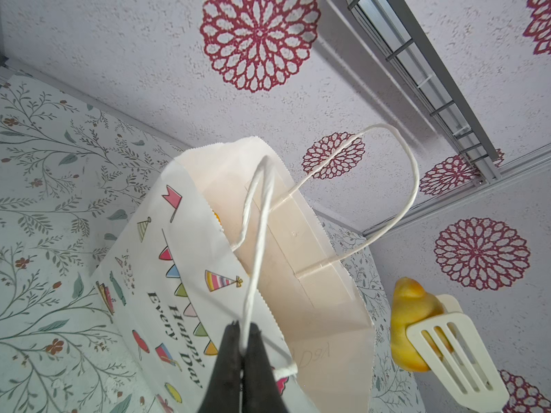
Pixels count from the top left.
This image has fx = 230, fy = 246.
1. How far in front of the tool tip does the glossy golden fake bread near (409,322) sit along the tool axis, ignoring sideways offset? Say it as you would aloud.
ninety-seven millimetres
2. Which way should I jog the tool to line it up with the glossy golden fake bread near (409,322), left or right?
right
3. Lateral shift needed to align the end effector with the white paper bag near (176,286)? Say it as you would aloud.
forty-six millimetres left
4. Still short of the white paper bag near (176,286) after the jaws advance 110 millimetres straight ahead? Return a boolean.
false
